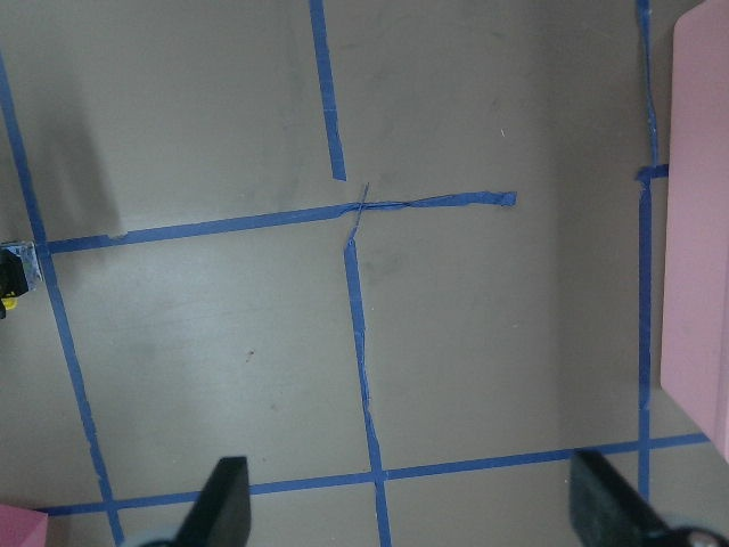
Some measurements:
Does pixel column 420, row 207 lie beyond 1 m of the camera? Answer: No.
